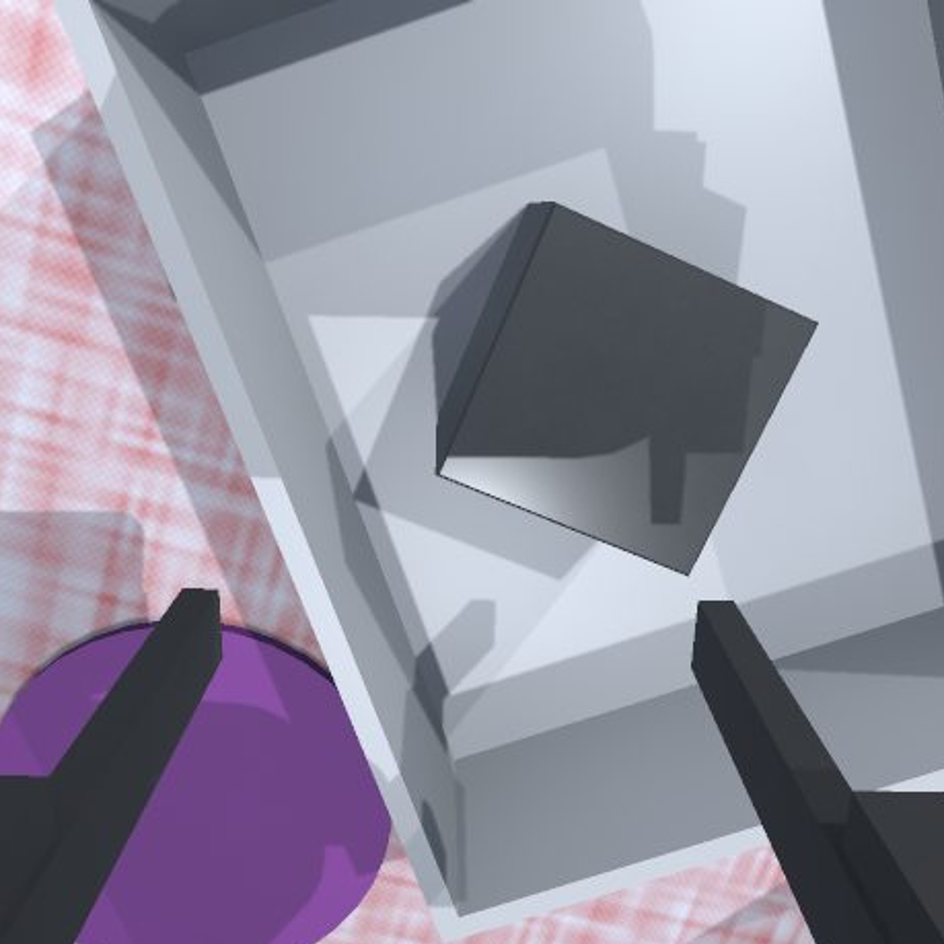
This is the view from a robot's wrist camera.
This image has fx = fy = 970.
what's the in-plane offset to the cube seen at (613,387) from the tool tip's line
Move 26 mm right and 29 mm up.
How far ahead along the tool axis is the coaster seen at (225,811) from the TCP?
Roughly 75 mm ahead of the tips.
Give the lateral move that would center the gripper on the coaster seen at (225,811).
It comes to 60 mm left.
Operator question: how far should I jog the arm left/right and up/down to center on the point at (342,38)?
Approximately 23 mm left and 90 mm up.
How far ahead, along the approach direction, is the cube seen at (613,387) from the gripper fingers?
About 32 mm, forward only.
How far laterally do the gripper fingers have to travel to be aligned with the bin seen at (868,492)?
94 mm right or so.
